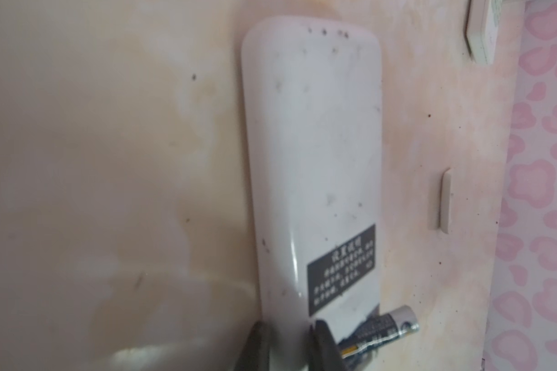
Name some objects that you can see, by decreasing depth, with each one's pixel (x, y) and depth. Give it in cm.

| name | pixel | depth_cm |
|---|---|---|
| small white plastic piece | [446, 193] | 25.7 |
| battery | [376, 332] | 11.7 |

